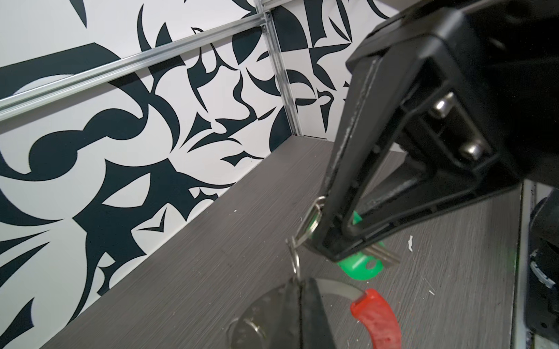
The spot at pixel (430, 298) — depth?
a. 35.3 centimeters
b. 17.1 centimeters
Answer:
a
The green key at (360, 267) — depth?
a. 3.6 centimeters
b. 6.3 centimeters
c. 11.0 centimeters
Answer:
c
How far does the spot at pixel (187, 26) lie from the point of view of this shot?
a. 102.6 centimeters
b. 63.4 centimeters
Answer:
b
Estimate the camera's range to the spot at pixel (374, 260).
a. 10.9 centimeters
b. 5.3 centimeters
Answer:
a
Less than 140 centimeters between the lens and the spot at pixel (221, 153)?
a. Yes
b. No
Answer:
a
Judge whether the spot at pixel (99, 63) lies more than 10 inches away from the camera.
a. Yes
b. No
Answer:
a
